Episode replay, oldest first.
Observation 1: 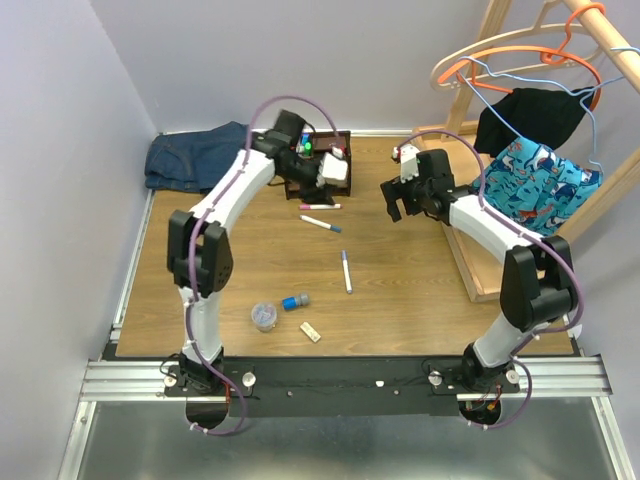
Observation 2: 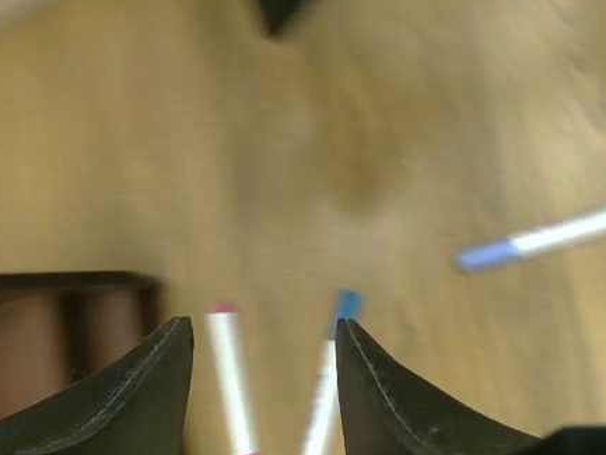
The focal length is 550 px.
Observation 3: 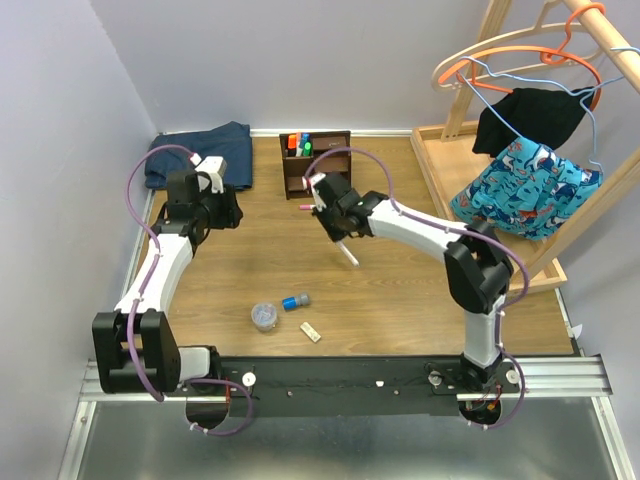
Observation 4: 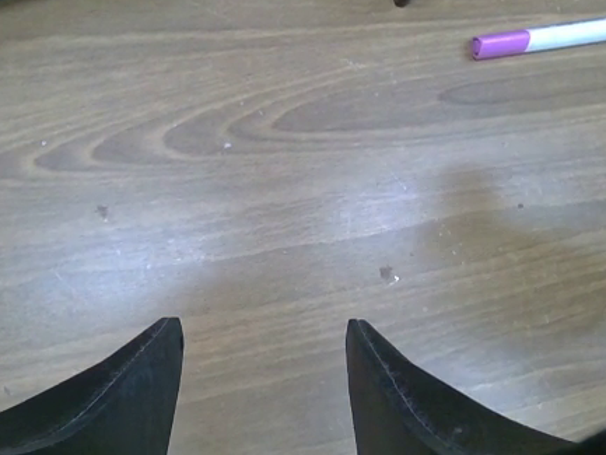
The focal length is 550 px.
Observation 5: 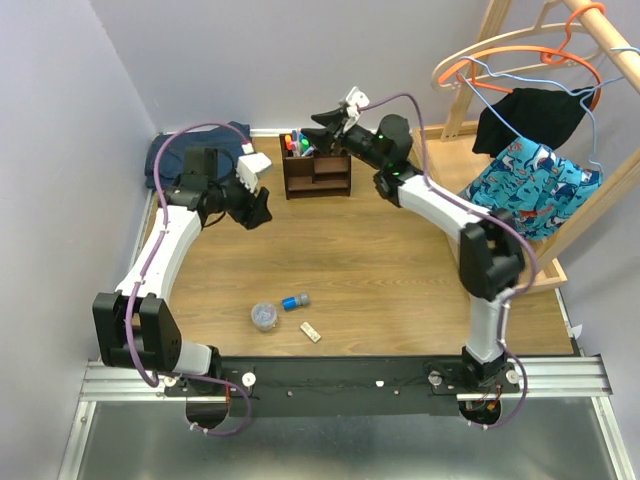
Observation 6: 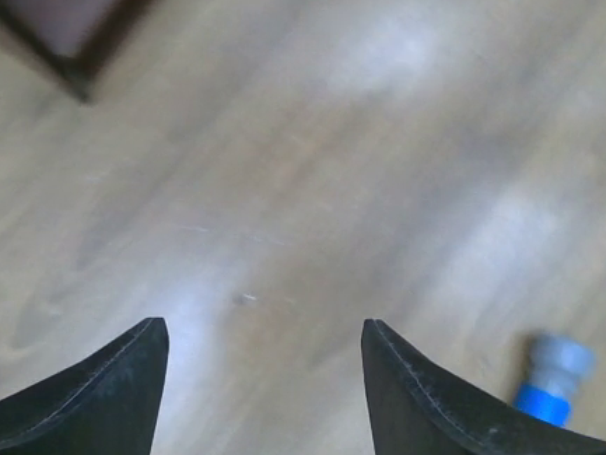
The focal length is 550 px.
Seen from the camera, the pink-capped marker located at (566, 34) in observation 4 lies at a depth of 0.323 m.
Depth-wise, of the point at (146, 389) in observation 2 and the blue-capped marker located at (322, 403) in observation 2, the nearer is the point at (146, 389) in observation 2.
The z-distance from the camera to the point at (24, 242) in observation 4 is 0.263 m.
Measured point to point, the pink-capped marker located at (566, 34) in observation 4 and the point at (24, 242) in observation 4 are 0.315 m apart.
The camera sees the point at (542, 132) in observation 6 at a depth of 0.354 m.
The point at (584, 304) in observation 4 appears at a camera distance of 0.317 m.
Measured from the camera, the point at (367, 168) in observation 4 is 0.300 m away.
